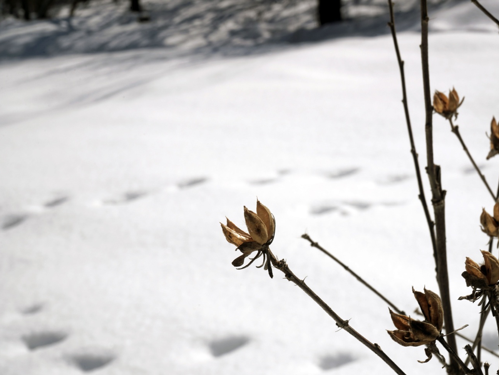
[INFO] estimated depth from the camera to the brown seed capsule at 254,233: 22 centimeters.
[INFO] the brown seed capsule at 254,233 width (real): 2 centimeters.
